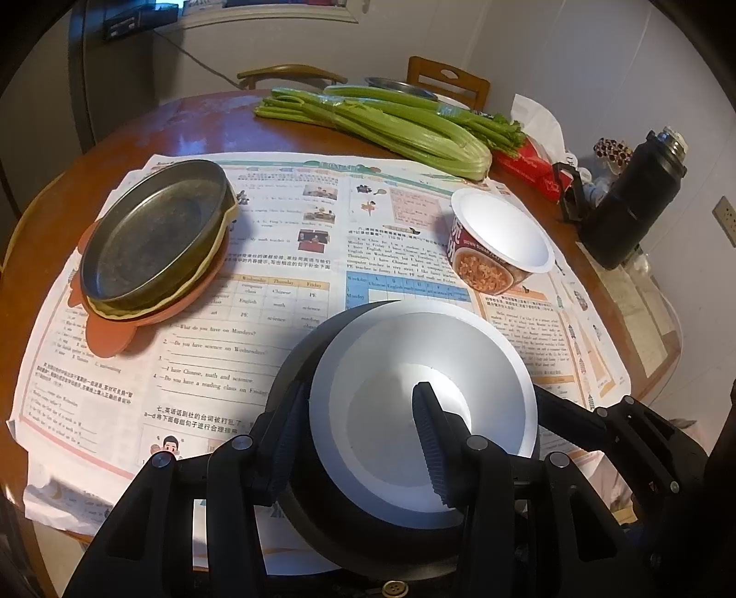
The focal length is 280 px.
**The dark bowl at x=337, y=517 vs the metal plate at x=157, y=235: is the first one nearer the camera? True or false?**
true

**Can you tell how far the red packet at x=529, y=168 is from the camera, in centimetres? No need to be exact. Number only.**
41

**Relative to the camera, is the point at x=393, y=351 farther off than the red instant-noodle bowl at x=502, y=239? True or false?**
false

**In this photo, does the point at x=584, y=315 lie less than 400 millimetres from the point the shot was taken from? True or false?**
true

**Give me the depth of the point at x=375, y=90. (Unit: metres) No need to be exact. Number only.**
0.41

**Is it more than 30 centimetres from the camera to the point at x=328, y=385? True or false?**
false

